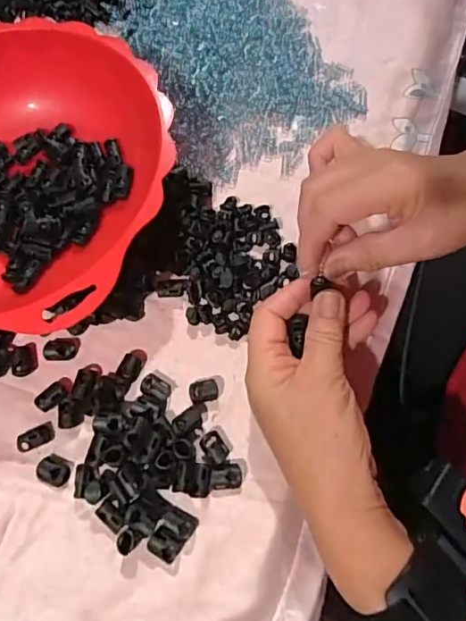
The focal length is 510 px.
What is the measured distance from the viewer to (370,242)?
0.993 ft

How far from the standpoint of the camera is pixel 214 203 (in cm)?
40.7

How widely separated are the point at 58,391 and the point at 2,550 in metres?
0.10

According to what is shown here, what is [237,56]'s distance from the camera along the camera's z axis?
42.6cm

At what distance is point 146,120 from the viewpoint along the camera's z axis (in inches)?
14.57

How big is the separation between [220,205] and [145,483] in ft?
0.66

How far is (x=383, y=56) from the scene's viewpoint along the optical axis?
1.399 ft

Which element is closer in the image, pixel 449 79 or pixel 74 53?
pixel 74 53

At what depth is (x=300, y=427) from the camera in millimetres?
300

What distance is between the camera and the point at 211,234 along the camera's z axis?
1.289ft

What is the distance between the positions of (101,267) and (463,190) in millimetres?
223

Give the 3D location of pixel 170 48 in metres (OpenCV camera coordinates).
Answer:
(-0.058, -0.239, 0.428)

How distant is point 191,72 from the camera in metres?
0.42

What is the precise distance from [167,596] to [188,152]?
30.6 cm

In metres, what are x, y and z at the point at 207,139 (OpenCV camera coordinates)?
(-0.022, -0.146, 0.414)

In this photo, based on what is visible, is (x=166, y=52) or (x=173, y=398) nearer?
(x=173, y=398)

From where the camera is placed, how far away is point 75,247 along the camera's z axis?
1.280 feet

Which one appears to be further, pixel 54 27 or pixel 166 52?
pixel 166 52

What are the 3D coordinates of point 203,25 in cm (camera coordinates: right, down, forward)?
(-2.7, -26.4, 43.0)

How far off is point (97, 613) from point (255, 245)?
0.25 m

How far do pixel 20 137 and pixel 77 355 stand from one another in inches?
7.63
